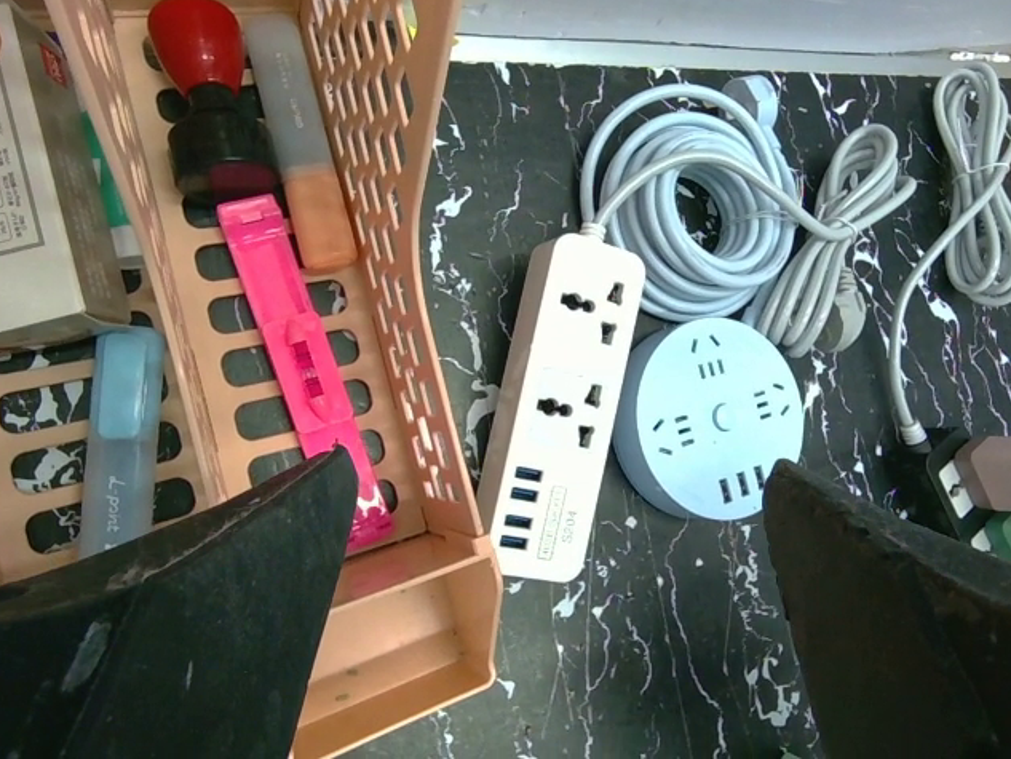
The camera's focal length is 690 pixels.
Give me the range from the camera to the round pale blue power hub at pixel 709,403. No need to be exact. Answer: 36cm
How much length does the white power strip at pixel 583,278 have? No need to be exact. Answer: 16cm
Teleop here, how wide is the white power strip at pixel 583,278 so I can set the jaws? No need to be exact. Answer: 5cm
